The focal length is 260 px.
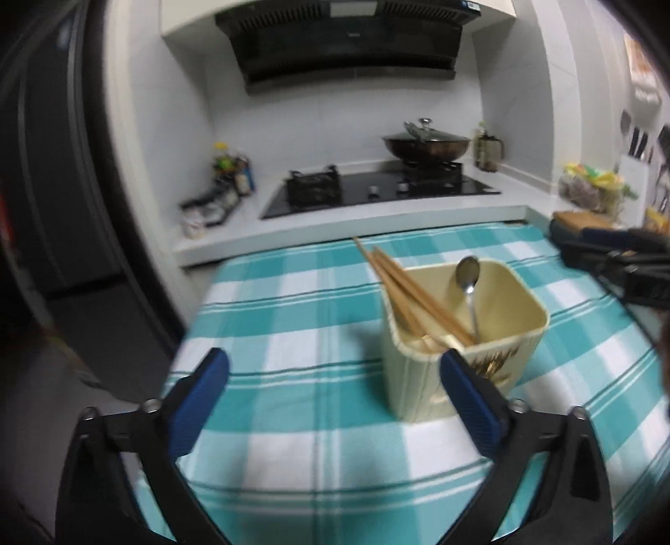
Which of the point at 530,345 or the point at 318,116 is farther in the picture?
the point at 318,116

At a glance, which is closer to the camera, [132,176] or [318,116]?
[132,176]

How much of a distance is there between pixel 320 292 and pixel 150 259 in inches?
18.23

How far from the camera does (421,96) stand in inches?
35.11

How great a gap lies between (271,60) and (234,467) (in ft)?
3.65

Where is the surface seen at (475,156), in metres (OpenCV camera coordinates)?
(0.696, -0.591, 1.023)

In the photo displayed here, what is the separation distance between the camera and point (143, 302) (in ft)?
2.05

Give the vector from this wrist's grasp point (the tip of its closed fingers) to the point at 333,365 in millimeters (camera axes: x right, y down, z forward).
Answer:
(1, 82, 200)

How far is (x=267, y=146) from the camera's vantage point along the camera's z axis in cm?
100.2

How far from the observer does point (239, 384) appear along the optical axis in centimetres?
31.9

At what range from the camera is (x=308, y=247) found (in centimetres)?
60.8

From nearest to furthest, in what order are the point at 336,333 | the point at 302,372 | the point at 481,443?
the point at 481,443 < the point at 302,372 < the point at 336,333

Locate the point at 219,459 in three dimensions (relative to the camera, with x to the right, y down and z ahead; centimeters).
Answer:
(-13.1, 21.0, 22.4)

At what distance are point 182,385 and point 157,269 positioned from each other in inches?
25.31

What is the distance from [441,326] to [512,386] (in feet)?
0.38

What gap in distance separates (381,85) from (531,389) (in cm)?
115.4

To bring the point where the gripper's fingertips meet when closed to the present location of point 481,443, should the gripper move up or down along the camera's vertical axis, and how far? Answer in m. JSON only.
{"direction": "down", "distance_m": 0.022}

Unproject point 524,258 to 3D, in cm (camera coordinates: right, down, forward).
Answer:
(43.0, -4.4, 46.3)

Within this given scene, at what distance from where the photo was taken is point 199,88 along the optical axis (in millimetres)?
741

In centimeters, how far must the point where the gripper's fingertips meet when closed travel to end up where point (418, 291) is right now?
16.9

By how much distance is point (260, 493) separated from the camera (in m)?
0.19

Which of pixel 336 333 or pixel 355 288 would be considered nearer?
pixel 336 333

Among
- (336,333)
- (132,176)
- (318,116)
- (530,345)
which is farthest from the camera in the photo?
(318,116)

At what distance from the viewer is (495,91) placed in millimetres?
747

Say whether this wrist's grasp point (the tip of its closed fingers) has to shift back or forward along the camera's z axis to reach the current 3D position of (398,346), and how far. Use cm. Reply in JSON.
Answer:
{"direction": "forward", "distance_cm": 6.4}

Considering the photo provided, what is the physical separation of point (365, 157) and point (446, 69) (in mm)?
564

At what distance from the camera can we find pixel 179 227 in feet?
2.15
